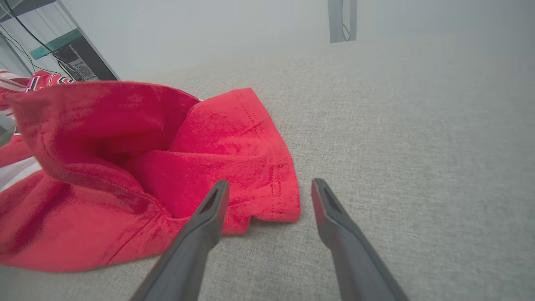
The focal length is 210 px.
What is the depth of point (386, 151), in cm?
14.2
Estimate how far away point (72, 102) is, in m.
0.12
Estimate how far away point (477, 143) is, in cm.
13.0
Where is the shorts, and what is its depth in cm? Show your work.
Location: (167, 167)
Edges: (150, 83), (150, 256)
Size in the image = 256 − 83 = 173 px
Real size ≈ 11.7 cm
Distance = focal length × real size / size in the image = 210 × 11.7 / 173 = 14.2 cm
